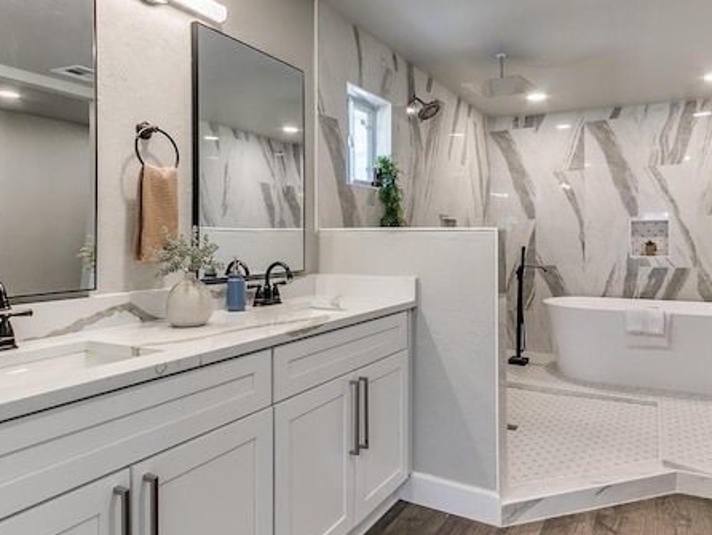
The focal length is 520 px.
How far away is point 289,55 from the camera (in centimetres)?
255

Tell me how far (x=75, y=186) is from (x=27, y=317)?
1.35 feet

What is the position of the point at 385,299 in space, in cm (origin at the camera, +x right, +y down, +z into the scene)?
(14, 14, 240)

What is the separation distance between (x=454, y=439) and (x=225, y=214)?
55.2 inches

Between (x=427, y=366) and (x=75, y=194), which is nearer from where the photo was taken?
(x=75, y=194)

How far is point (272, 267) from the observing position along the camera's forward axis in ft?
7.85

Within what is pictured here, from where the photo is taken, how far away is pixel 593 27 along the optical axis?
113 inches

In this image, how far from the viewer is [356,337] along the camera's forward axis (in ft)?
6.63

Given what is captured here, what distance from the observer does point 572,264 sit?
4.90 metres

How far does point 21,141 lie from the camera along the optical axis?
158 centimetres

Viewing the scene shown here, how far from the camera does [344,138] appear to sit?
2942 millimetres

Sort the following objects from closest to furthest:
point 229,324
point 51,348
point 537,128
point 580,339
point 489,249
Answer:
1. point 51,348
2. point 229,324
3. point 489,249
4. point 580,339
5. point 537,128

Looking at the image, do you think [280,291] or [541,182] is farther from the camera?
[541,182]

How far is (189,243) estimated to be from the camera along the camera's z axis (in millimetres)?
2081

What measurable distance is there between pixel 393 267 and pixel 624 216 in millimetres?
3266

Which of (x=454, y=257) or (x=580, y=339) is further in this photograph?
(x=580, y=339)

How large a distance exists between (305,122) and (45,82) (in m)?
1.23

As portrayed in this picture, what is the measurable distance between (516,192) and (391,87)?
2304 millimetres

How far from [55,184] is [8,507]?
37.6 inches

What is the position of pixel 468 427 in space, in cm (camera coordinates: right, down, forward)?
(51, 70, 233)

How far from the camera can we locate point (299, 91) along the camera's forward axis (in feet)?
8.49

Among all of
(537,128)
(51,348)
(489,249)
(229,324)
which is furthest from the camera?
(537,128)

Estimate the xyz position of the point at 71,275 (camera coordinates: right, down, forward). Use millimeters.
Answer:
(-861, 19, 1702)
